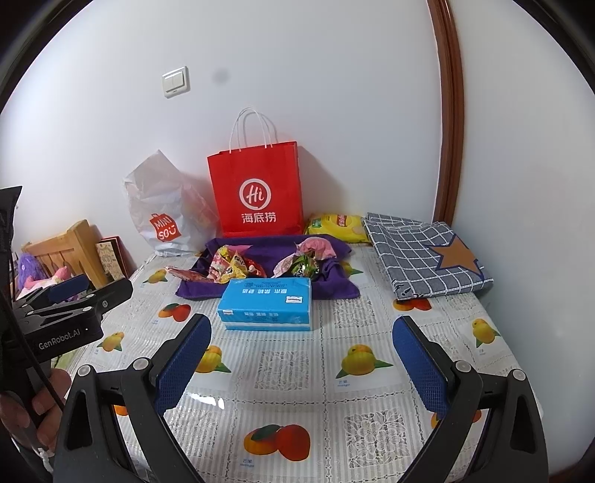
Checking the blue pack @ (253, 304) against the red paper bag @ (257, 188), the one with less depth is the blue pack.
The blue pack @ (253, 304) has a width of 0.092m.
